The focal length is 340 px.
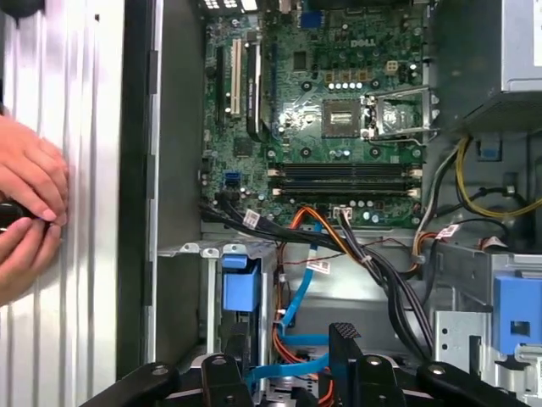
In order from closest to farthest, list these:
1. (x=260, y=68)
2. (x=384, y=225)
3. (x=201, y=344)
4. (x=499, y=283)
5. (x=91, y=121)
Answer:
(x=499, y=283)
(x=260, y=68)
(x=384, y=225)
(x=201, y=344)
(x=91, y=121)

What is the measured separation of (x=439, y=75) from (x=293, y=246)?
0.230 m

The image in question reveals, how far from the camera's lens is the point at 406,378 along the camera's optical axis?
110 millimetres

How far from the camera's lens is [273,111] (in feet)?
1.220

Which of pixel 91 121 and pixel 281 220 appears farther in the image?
pixel 91 121

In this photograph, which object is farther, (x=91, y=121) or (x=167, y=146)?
(x=91, y=121)

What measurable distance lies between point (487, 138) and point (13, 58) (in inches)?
24.15

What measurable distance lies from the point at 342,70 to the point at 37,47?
41.5 cm

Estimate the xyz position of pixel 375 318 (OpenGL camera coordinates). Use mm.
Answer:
(121, -126, -380)

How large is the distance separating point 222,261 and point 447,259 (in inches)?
7.66

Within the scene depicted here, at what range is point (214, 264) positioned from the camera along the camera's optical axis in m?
0.248

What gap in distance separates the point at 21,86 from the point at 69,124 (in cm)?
9.5

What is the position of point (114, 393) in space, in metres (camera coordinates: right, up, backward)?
(-0.043, -0.052, -0.092)

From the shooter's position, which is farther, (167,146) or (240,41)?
(240,41)

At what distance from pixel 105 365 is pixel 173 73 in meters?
0.374

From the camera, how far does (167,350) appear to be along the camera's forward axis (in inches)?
11.84

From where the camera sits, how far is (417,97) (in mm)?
360

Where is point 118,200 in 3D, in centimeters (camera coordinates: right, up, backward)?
(-10.7, 0.5, -24.0)

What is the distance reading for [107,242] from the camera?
17.07 inches

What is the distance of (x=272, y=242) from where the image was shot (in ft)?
1.071

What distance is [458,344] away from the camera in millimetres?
215

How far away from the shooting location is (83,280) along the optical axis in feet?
1.431

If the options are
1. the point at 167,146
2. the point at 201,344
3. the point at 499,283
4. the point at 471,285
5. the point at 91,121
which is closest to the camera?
the point at 499,283
